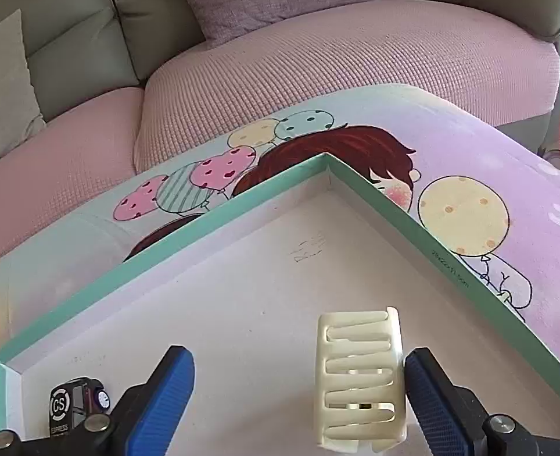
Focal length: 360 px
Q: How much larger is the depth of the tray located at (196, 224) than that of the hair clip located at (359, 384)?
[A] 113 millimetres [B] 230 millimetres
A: A
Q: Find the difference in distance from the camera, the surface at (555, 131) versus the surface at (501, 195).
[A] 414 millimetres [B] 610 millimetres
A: A
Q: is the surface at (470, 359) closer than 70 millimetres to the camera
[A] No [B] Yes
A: A
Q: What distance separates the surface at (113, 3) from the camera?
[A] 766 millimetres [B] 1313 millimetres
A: A
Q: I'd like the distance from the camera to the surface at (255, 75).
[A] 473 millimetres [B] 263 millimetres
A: A
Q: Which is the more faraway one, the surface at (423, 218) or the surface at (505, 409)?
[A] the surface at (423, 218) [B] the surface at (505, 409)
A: A
